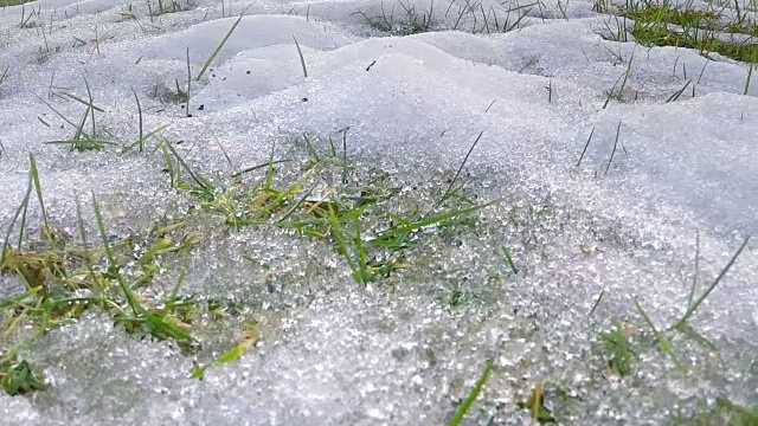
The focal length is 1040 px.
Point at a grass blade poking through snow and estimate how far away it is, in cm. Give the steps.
Location: (708, 289)
Edge pixels: (676, 328), (749, 237)
Size in the image = sqrt((749 - 676)^2 + (328 - 237)^2) = 117 px
Real size: about 6.0 cm
Depth = focal length * real size / size in the image = 1040 * 6.0 / 117 = 53.3 cm
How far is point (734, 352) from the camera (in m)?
0.528
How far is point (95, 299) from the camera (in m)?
0.571
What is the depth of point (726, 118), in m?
0.741
